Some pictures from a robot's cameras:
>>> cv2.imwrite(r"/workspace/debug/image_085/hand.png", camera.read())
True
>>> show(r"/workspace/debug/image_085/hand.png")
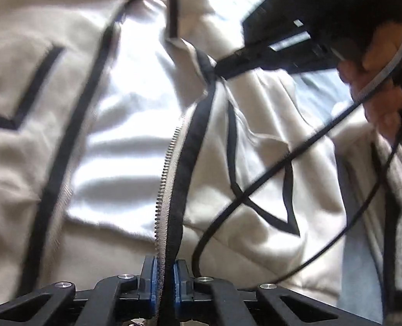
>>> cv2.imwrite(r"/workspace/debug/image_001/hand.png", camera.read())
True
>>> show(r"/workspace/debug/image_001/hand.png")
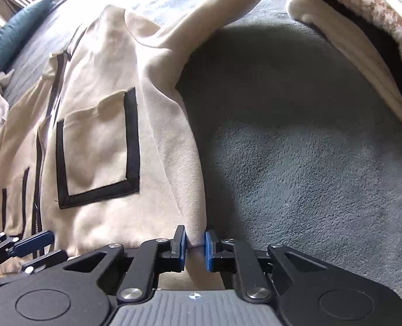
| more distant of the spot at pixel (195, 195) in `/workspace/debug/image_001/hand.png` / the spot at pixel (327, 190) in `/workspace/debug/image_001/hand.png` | the spot at pixel (327, 190) in `/workspace/debug/image_001/hand.png` |
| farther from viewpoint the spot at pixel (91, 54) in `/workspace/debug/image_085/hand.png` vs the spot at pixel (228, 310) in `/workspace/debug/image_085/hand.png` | the spot at pixel (91, 54) in `/workspace/debug/image_085/hand.png` |
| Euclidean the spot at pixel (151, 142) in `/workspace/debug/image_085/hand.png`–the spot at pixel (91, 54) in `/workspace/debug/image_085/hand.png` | 11.9cm |
